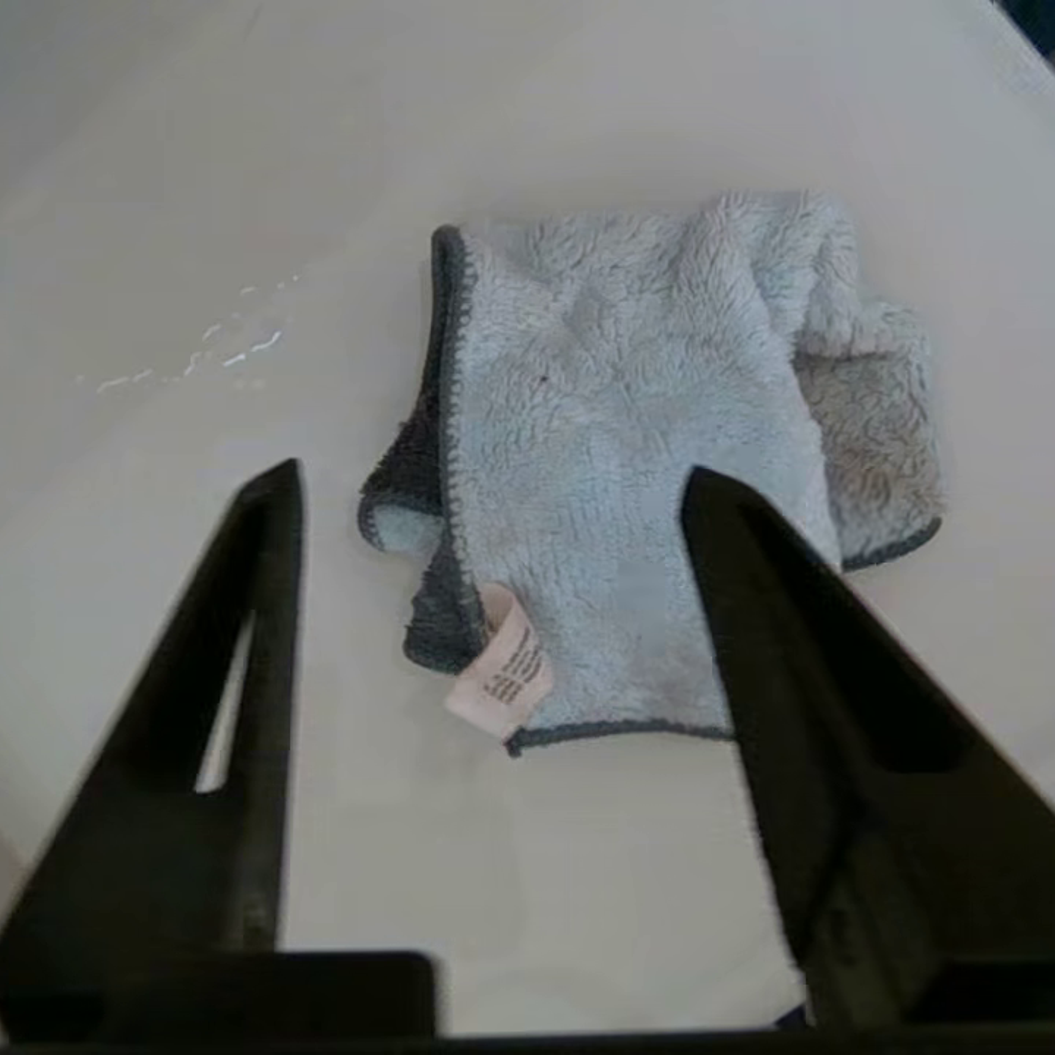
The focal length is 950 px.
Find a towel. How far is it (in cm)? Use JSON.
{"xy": [649, 471], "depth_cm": 21.6}
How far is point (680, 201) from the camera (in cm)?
26.2
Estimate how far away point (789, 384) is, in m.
0.211
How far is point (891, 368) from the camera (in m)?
0.249
